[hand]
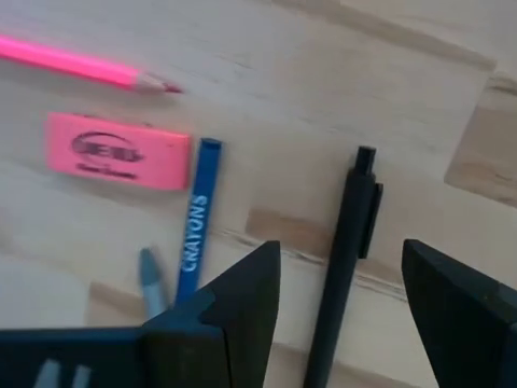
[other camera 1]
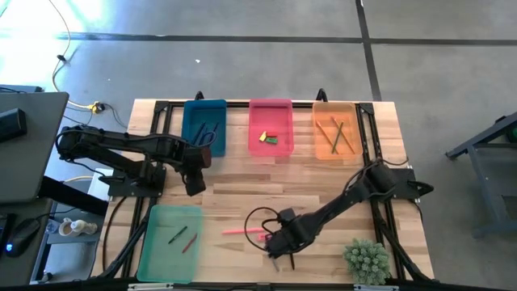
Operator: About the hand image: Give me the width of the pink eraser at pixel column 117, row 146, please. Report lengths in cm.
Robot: about 2.2 centimeters
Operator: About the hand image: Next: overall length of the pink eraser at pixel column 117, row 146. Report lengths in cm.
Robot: about 5.6 centimeters
